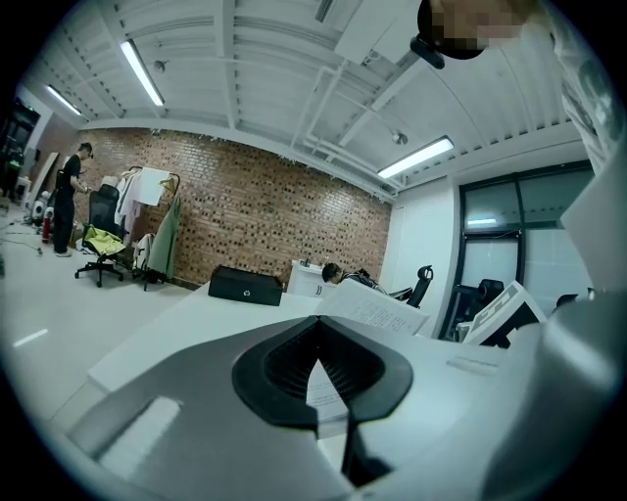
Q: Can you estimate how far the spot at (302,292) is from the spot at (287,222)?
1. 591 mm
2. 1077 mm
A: 2. 1077 mm
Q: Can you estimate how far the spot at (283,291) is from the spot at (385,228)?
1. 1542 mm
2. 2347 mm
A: 2. 2347 mm
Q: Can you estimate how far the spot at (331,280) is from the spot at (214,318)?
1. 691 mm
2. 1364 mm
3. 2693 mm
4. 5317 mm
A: 2. 1364 mm
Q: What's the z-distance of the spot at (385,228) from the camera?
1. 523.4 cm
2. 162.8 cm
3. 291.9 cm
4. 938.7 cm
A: 3. 291.9 cm
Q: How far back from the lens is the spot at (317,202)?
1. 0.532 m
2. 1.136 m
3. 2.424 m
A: 3. 2.424 m
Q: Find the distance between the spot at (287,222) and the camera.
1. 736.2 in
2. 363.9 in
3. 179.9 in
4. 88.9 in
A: 4. 88.9 in
